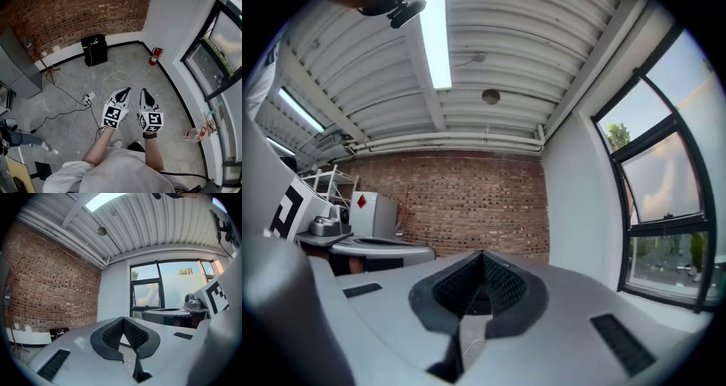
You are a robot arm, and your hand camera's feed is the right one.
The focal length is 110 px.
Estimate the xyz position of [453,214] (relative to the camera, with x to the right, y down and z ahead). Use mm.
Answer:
(-474, 305, 1705)

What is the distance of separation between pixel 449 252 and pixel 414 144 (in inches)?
73.46

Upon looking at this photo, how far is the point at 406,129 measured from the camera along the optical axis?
1765mm

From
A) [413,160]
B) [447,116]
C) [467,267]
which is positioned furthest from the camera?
[413,160]

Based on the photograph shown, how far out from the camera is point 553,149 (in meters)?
1.667

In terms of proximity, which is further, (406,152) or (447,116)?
(406,152)

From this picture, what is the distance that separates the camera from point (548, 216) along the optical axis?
179.9 cm

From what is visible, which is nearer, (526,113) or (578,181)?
(578,181)

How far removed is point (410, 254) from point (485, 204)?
1695mm

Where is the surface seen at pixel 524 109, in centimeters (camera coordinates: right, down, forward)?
(61.3, -129.1, 145.6)

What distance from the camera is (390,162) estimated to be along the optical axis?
1836mm

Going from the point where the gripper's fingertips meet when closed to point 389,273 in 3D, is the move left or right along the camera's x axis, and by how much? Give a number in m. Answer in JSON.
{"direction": "left", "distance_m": 0.055}

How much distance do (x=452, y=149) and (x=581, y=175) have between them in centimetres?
199.7

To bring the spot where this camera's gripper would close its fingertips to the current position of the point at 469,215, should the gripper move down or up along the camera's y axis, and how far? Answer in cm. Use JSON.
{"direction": "down", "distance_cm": 27.4}

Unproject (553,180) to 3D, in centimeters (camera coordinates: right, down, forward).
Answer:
(114.2, -22.3, 172.0)

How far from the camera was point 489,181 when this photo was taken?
187.1 centimetres

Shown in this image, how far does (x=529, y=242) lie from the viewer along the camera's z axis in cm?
167.6

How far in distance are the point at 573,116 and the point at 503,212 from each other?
1.748 meters

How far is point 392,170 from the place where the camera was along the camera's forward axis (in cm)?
180.4

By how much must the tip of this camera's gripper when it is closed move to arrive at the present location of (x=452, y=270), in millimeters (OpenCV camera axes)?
(-16, 3, -33)

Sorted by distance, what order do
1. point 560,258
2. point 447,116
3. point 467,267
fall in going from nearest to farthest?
1. point 467,267
2. point 560,258
3. point 447,116

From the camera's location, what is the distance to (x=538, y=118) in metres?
1.566

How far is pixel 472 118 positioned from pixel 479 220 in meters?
1.648

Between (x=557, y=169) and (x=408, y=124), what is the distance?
267.0cm

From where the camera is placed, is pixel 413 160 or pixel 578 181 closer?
pixel 578 181

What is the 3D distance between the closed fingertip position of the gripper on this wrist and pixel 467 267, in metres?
0.024

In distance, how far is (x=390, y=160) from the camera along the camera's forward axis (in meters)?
1.843
